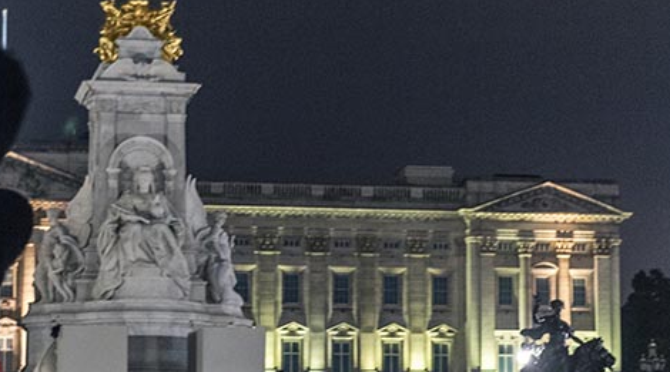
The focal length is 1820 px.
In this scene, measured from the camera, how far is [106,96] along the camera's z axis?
32.9m

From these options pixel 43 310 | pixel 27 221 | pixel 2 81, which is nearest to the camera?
pixel 2 81

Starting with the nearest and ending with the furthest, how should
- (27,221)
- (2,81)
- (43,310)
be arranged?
(2,81) → (27,221) → (43,310)

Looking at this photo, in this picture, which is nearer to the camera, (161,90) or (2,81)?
(2,81)

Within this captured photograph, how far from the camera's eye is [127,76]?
33094 mm

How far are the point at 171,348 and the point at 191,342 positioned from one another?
420 millimetres

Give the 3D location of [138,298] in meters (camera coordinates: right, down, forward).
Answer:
(-3.38, 1.94, 31.42)

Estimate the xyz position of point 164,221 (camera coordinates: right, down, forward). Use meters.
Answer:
(-2.99, 0.63, 32.01)

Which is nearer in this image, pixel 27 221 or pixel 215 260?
pixel 27 221

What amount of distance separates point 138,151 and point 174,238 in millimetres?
1772

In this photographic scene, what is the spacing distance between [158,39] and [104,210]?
3394 millimetres

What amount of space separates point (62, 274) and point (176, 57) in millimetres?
4705

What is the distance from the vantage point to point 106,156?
32725 millimetres

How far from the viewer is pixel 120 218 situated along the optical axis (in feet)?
105

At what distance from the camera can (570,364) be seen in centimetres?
3376

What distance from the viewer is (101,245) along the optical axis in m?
32.0

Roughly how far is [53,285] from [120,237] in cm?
166

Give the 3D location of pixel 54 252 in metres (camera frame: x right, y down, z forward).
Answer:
(-4.98, 1.19, 32.31)

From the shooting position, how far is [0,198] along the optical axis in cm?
840

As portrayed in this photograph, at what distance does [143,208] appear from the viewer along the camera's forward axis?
31976 mm

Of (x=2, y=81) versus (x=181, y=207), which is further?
(x=181, y=207)

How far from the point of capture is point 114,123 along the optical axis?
32.9 metres

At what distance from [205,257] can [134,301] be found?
1.82 meters
